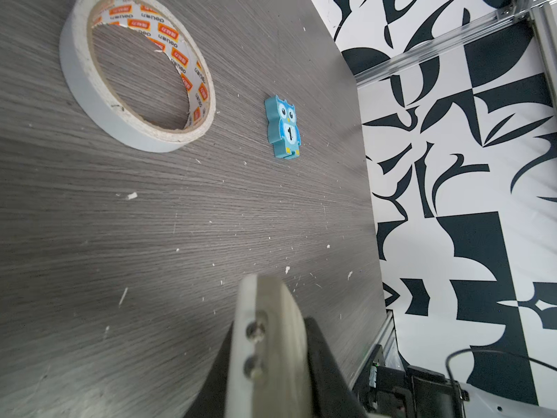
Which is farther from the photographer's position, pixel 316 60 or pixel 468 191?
pixel 468 191

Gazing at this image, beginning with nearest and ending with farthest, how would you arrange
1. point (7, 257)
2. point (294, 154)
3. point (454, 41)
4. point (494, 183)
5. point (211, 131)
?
point (7, 257)
point (211, 131)
point (294, 154)
point (494, 183)
point (454, 41)

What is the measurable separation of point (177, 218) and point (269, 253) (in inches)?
4.68

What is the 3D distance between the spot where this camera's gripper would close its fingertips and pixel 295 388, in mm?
38

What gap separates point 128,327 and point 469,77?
919 mm

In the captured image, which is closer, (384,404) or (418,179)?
(384,404)

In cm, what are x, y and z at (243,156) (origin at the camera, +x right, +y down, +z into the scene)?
(-3.7, -5.3, 24.7)

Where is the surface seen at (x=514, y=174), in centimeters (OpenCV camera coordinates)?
(59.6, -8.2, 60.8)

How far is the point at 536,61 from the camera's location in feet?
1.944

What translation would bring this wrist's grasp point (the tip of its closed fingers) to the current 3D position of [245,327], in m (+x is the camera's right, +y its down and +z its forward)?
(-0.005, -0.017, -0.031)

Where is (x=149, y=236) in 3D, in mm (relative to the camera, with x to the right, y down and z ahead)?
(-87, 17, 155)

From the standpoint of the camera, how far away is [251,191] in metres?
0.250

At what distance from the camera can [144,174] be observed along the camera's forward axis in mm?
156

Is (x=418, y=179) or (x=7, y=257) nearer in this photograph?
(x=7, y=257)

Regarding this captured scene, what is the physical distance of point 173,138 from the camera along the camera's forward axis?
0.150 m

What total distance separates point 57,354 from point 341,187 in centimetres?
47.5

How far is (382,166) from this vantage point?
778 millimetres

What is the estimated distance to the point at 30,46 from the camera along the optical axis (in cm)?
11.4

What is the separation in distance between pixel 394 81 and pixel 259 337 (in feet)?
2.990

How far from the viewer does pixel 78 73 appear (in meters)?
0.116

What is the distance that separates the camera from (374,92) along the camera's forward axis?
2.631ft

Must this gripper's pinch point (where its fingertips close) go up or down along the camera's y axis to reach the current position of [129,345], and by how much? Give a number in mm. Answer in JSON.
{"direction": "down", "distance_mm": 28}

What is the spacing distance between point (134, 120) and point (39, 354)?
0.117 metres

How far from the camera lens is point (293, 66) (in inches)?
14.79

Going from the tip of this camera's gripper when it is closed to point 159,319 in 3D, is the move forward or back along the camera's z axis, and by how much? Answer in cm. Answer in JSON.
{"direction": "forward", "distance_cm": 5.9}

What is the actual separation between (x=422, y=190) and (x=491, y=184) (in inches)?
6.03

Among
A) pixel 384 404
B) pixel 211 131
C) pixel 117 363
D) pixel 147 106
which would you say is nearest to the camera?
pixel 117 363
